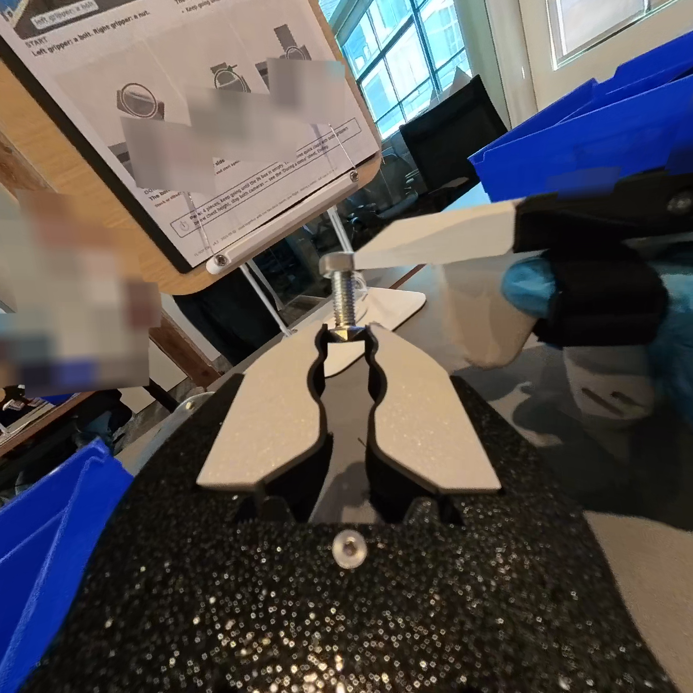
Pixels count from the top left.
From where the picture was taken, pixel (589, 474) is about 5.4 in away.
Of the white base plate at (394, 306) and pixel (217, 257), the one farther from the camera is the white base plate at (394, 306).
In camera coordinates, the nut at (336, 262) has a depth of 4.6 in.
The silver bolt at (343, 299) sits 4.9 in from the camera.
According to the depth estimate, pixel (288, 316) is 138.4 in from the camera.
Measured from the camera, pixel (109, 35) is 10.2 in away.
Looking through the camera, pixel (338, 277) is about 4.8 in away.
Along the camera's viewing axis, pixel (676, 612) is 3.7 in out.
